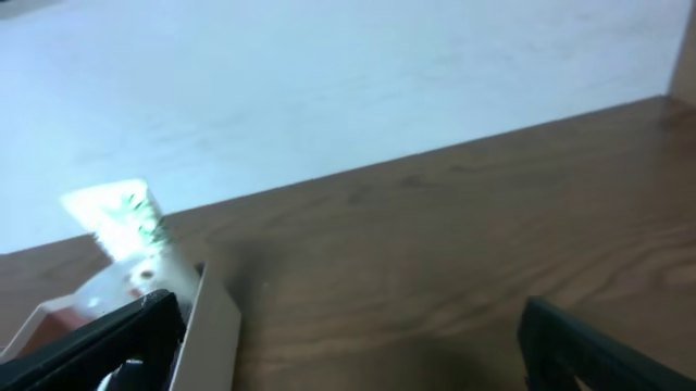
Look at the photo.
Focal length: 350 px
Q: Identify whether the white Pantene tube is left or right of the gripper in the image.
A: left
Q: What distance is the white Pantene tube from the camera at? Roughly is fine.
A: 27 cm
